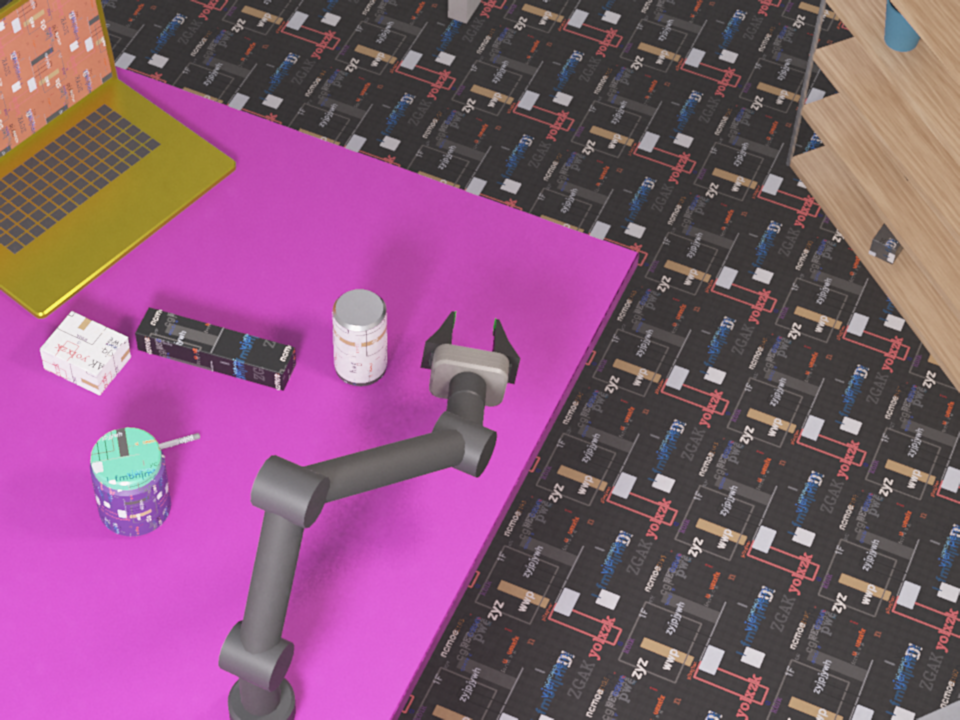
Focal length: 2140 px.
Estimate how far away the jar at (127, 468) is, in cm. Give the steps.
Actual size ≈ 13.2 cm
Edges: (120, 429), (141, 535)
Size in the image = √((141 − 120)² + (535 − 429)²) = 108 px
Depth = focal length × actual size ÷ size in the image = 2140 × 13.2 ÷ 108 = 261.6 cm
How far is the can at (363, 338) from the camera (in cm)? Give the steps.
Actual size ≈ 6.4 cm
Edges: (334, 338), (386, 338)
Size in the image = 386 − 334 = 52 px
Depth = focal length × actual size ÷ size in the image = 2140 × 6.4 ÷ 52 = 263.4 cm
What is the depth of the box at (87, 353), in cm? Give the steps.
Actual size ≈ 9.5 cm
Edges: (51, 336), (120, 369)
Size in the image = √((120 − 51)² + (369 − 336)²) = 76 px
Depth = focal length × actual size ÷ size in the image = 2140 × 9.5 ÷ 76 = 267.5 cm
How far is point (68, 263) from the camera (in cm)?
278.1
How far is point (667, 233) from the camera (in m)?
3.657
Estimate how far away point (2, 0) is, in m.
3.948
